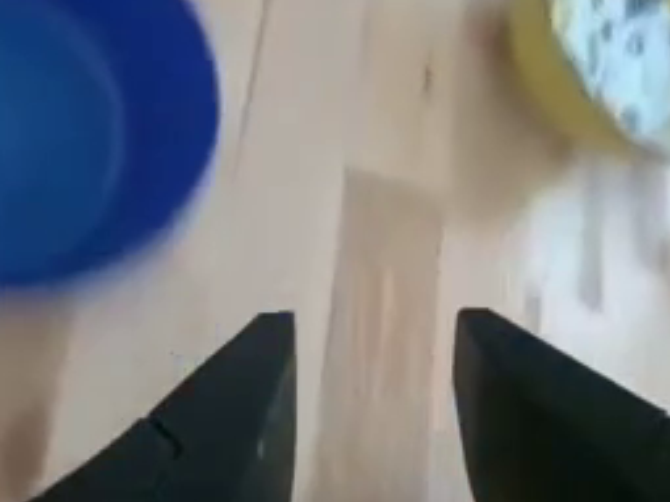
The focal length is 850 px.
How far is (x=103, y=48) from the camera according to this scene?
0.265 meters

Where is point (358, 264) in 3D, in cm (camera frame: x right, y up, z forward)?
(0.9, -0.5, 32.0)

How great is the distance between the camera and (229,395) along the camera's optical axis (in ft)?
0.262

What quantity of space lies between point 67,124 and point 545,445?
0.736ft

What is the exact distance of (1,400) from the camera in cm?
24.6

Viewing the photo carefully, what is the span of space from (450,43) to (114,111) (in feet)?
0.533

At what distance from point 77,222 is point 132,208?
21mm

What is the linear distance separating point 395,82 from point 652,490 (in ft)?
0.977

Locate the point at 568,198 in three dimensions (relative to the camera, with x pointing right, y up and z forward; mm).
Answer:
(105, 24, 386)

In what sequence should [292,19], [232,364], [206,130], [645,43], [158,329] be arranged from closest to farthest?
1. [232,364]
2. [206,130]
3. [158,329]
4. [292,19]
5. [645,43]

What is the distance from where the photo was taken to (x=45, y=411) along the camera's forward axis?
0.824 ft

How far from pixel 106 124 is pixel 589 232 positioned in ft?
0.736

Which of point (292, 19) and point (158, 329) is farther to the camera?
point (292, 19)

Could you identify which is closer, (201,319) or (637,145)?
(201,319)

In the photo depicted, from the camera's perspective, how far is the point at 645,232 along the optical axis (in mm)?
408

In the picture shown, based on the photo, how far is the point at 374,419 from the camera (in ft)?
1.014

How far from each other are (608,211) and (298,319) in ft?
0.573

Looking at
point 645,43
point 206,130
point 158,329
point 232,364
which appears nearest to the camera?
point 232,364

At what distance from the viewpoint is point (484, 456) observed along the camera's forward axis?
0.315 ft

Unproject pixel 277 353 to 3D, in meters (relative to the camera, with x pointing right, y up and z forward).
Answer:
(-0.006, -0.011, 0.090)

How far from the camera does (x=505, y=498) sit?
90mm

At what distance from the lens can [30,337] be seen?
0.253 meters

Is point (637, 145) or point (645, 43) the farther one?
point (645, 43)
